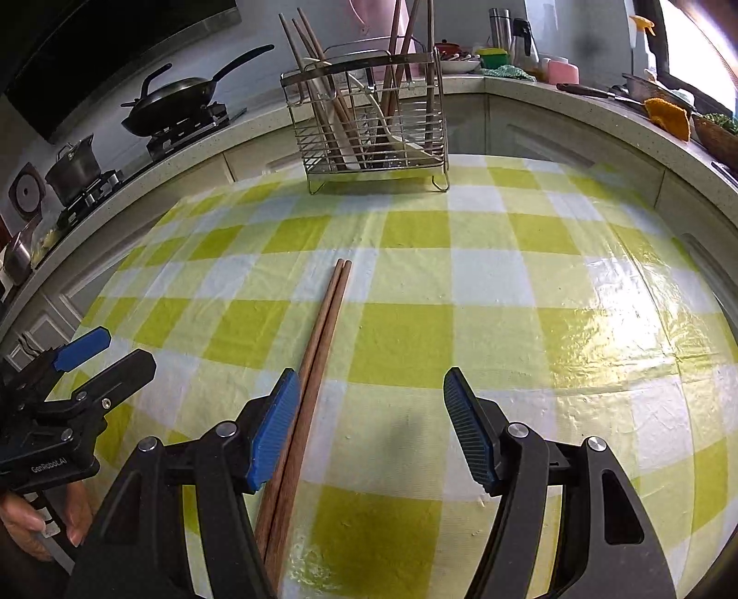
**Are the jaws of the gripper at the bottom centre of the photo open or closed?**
The jaws are open.

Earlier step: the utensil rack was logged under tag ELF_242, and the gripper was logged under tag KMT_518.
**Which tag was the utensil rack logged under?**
The utensil rack was logged under tag ELF_242.

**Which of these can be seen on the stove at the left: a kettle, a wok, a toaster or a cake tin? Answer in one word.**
Wok

**Please report the distance between the lens and the green-and-white checked tablecloth at (507, 295). (in cm) A rough figure will do.**
Around 17 cm.

**ok so pixel (176, 122) and pixel (190, 381), which one is further away from the camera in this shot**
It's pixel (176, 122).

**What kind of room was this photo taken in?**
A home kitchen

